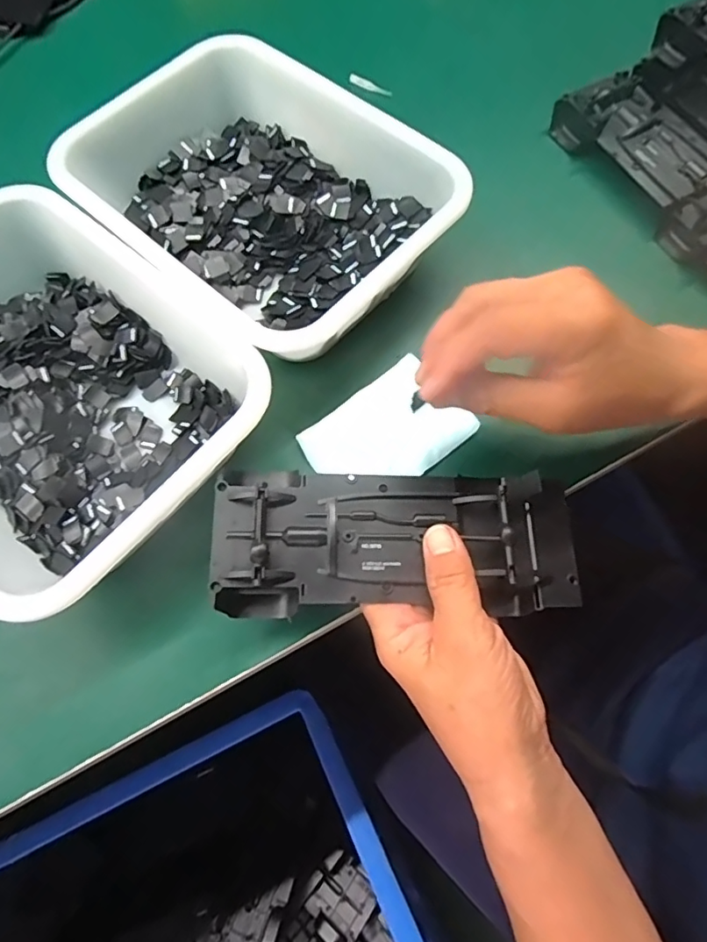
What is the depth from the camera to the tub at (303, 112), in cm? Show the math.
Opposite edges: (132, 85), (394, 290)
Actual size across the view ≈ 23.3 cm
Size in the image = √((394 − 132)² + (290 − 85)²) = 333 px
Focal length ≈ 520 px
Distance from the camera = focal length × actual size / size in the image = 520 × 23.3 / 333 = 36.4 cm
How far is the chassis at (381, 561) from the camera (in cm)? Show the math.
Opposite edges: (210, 544), (573, 544)
Actual size across the view ≈ 19.5 cm
Size in the image = 573 − 210 = 363 px
Distance from the camera = focal length × actual size / size in the image = 520 × 19.5 / 363 = 27.9 cm
